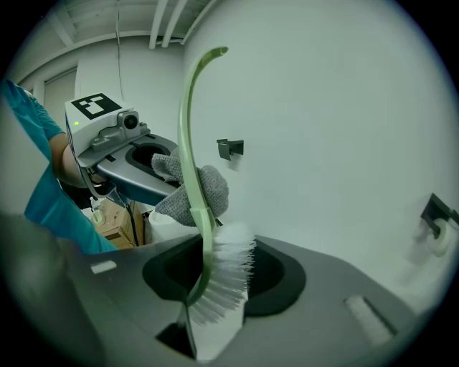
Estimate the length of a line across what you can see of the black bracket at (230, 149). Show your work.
True size ≈ 12.1 cm
Edge pixels: (230, 141), (230, 160)
Size in pixels = 160 − 141 = 19 px
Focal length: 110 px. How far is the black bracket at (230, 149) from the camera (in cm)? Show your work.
Depth = focal length × true size / size in pixels = 110 × 12.1 / 19 = 70.1 cm
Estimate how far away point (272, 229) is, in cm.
67.2
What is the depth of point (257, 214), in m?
0.758
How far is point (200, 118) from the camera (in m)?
1.049
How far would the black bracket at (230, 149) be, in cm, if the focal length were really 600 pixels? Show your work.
Depth = focal length × true size / size in pixels = 600 × 12.1 / 19 = 382.1 cm
